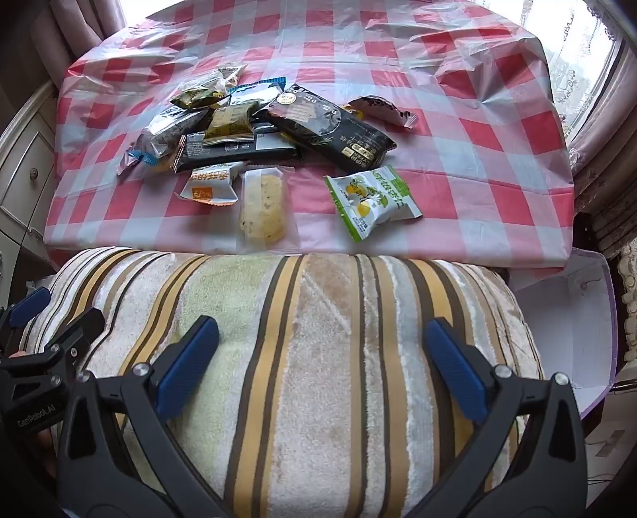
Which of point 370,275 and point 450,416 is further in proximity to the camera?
point 370,275

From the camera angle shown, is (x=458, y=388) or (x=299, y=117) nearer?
(x=458, y=388)

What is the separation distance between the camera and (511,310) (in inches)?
4.89

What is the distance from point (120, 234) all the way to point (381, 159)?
286 millimetres

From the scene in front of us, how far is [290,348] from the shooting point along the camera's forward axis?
0.101m

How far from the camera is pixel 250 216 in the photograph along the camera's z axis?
18.7 centimetres

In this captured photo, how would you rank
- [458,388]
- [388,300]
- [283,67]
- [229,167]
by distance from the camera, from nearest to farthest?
[458,388]
[388,300]
[229,167]
[283,67]

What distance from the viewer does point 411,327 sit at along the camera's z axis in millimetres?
110

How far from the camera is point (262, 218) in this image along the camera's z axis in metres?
0.187

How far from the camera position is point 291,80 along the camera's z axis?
292 mm

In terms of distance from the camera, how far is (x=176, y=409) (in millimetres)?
60

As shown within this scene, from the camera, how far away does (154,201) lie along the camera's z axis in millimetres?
215

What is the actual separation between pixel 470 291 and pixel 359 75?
33.3cm

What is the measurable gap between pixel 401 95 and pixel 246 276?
30.4 cm

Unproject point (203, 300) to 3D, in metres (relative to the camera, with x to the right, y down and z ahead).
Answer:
(-0.063, 0.027, 0.118)

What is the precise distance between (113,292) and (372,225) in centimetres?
19.1

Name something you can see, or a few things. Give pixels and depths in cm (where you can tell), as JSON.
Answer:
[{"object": "checked tabletop", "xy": [477, 139], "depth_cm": 24.3}, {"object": "green-and-white packet", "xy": [374, 203], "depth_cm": 17.9}, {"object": "striped towel", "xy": [318, 358], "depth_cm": 9.8}, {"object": "clear-wrapped pastry", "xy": [264, 207]}, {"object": "white box", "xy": [565, 318]}]

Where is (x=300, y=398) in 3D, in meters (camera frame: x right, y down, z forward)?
(-0.008, 0.059, 0.084)
